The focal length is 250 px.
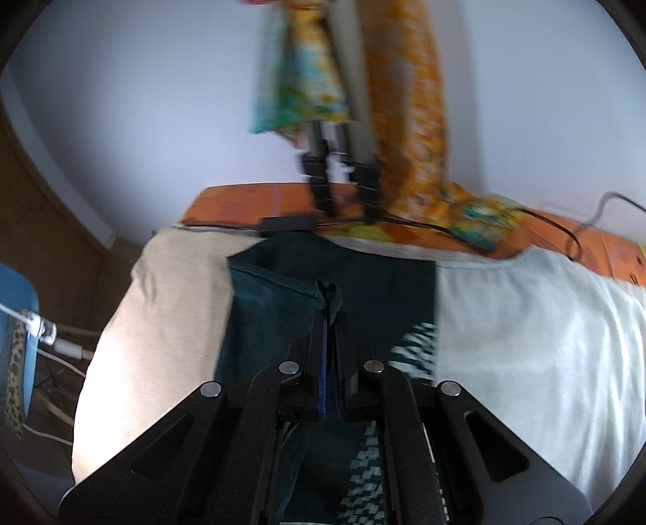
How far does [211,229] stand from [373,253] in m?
0.21

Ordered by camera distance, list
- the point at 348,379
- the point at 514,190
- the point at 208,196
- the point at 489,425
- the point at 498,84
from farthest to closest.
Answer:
the point at 208,196 > the point at 514,190 > the point at 498,84 > the point at 348,379 > the point at 489,425

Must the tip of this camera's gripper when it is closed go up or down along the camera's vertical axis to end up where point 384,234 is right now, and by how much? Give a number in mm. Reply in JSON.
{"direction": "up", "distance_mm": 62}

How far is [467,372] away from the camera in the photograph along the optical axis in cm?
13.4

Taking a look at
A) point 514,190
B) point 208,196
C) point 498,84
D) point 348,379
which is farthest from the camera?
point 208,196

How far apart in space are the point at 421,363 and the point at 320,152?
0.18 m

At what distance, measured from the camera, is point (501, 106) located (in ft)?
0.47

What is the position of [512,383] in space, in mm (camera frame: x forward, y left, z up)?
(115, -125, -81)

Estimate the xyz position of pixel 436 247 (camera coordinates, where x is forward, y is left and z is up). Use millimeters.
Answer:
(205, -99, 13)

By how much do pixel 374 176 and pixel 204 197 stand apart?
0.976 feet

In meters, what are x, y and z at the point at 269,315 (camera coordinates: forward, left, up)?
(0.190, 0.043, -0.042)

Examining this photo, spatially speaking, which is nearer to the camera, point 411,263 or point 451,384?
point 451,384

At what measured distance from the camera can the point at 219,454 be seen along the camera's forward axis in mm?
50

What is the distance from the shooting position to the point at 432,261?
0.625ft

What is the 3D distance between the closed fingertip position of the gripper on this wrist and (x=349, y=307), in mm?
54

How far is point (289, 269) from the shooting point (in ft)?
0.71

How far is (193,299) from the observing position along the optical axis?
22.3 centimetres

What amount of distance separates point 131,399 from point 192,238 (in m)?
0.21

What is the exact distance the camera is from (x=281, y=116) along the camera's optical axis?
0.510 ft

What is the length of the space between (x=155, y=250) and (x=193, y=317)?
0.16 metres

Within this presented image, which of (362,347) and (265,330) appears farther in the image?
(265,330)

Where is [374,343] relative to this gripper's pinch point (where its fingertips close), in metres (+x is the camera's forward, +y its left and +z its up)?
(0.031, -0.032, -0.019)

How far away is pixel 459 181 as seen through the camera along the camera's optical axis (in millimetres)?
226

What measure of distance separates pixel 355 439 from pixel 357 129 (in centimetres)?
20.7

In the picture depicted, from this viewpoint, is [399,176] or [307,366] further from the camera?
[399,176]

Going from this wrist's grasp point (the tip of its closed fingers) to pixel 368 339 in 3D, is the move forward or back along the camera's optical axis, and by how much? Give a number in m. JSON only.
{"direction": "forward", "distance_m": 0.033}

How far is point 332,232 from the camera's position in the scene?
0.24m
